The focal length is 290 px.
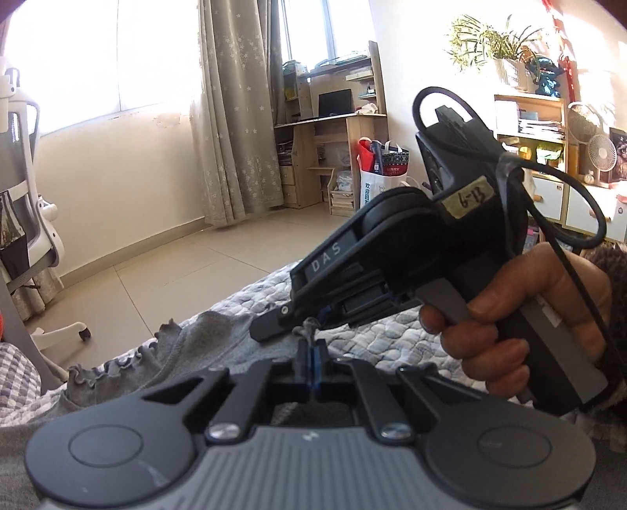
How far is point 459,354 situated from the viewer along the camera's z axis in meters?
0.137

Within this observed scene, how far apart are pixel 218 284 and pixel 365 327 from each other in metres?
1.172

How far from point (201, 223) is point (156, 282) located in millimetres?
854

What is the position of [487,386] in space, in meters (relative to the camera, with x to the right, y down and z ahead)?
(0.095, 0.058, 0.127)

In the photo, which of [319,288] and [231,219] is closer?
[319,288]

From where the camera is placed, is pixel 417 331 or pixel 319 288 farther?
pixel 417 331

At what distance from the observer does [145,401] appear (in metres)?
0.063

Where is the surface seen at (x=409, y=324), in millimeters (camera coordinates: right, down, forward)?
(95, 45, 267)

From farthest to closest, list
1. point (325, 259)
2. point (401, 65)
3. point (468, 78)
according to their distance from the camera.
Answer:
point (401, 65) → point (468, 78) → point (325, 259)

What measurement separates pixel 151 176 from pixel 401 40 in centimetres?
197.7

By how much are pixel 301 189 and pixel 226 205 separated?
64.6 centimetres

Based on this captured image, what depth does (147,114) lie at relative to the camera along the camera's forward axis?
1.644 m

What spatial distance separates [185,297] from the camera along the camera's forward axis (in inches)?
49.11

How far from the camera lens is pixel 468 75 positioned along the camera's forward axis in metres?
1.051

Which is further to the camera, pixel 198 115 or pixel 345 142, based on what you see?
pixel 345 142

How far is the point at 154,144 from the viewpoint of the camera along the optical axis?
1758 millimetres

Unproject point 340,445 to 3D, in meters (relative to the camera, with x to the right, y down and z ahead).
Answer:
(0.006, 0.035, 0.054)

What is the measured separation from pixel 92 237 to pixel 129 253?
0.317m

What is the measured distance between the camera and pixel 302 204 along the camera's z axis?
237.0 cm

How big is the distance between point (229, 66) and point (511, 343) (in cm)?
234.1

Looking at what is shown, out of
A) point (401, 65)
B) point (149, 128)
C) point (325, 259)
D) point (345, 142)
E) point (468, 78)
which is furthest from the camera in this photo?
point (345, 142)

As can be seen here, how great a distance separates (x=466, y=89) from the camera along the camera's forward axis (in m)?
1.176

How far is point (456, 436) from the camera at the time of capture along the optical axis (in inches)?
2.04
